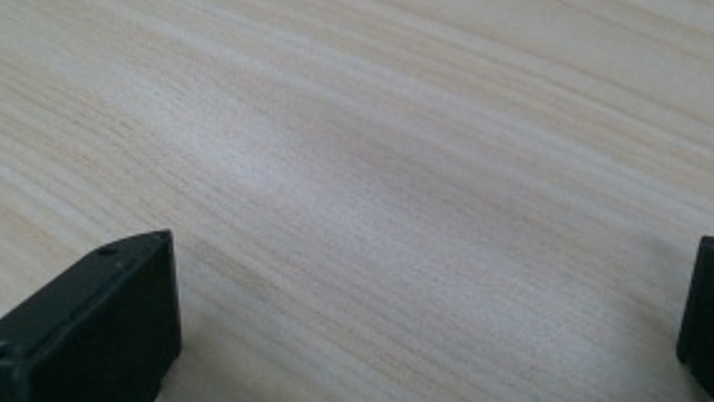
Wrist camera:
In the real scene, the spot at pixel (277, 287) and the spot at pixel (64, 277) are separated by 4.2 cm, point to point.
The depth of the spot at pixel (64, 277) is 7.0 cm.
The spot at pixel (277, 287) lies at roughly 10.5 cm from the camera.
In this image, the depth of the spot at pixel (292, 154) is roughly 11.9 cm.
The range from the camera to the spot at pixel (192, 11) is 14.0 cm.
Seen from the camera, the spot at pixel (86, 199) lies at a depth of 11.6 cm.
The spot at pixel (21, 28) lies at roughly 13.9 cm from the camera.
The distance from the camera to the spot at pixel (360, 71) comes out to 12.9 cm.
